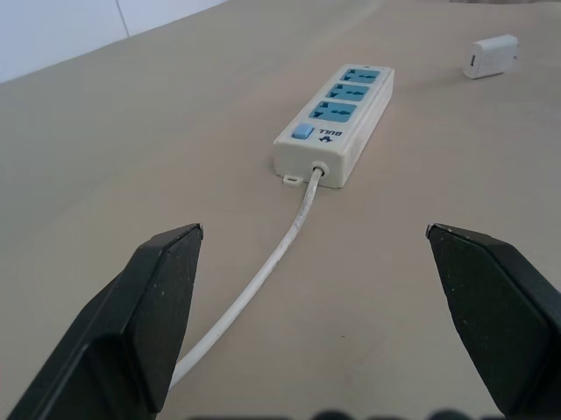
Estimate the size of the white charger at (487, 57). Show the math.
Real size ≈ 5.9 cm
Edge pixels: (465, 62), (517, 51)
Apparent size = √((517 − 465)² + (62 − 51)²) = 53 px
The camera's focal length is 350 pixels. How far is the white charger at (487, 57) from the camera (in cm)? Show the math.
Distance = focal length × real size ÷ apparent size = 350 × 5.9 ÷ 53 = 39.0 cm
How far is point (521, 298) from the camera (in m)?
0.063
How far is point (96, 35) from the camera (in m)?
0.599
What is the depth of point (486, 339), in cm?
7.4
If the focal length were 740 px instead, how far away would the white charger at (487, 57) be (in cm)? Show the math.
Distance = focal length × real size ÷ apparent size = 740 × 5.9 ÷ 53 = 82.4 cm
